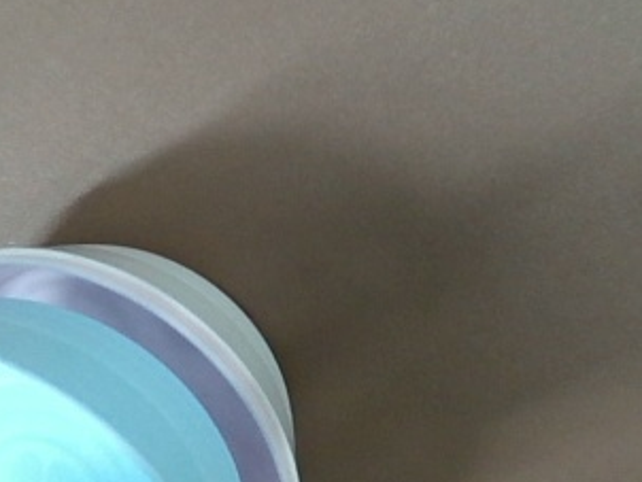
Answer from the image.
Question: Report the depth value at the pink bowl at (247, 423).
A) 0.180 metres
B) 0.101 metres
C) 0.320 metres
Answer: A)

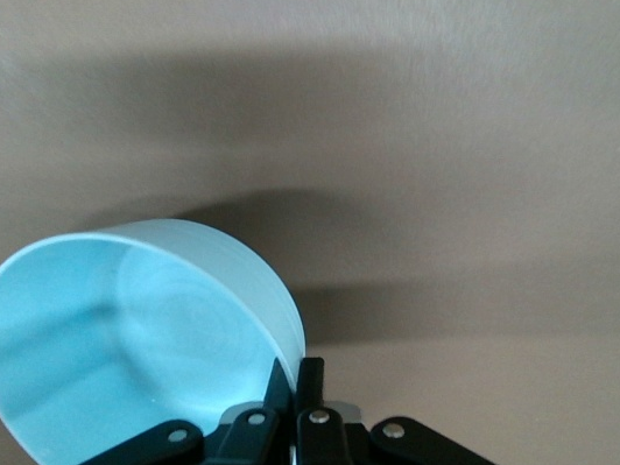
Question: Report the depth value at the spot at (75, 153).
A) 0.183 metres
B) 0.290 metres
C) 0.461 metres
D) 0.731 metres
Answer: A)

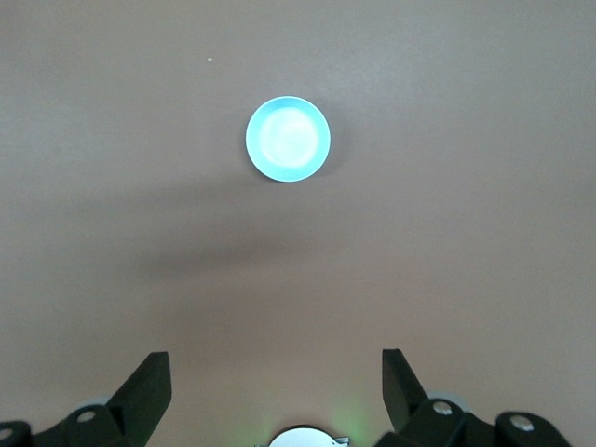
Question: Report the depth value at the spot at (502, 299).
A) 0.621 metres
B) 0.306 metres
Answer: A)

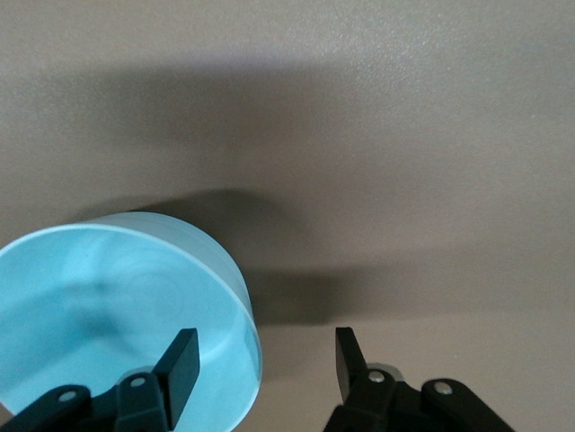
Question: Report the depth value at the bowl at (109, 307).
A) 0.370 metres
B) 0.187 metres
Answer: B)

